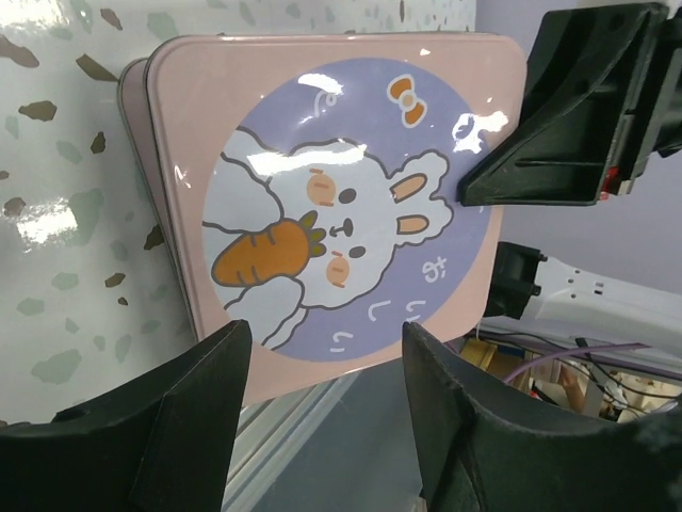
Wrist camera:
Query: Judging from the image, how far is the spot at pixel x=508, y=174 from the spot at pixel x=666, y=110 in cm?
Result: 9.9 centimeters.
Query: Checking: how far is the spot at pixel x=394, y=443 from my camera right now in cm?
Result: 59.9 centimeters.
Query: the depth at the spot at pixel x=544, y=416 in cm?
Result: 6.8 centimeters.
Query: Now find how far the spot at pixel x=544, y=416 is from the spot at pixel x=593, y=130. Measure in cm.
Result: 20.9 centimeters.
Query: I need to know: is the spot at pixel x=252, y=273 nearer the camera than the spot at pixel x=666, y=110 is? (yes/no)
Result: Yes.
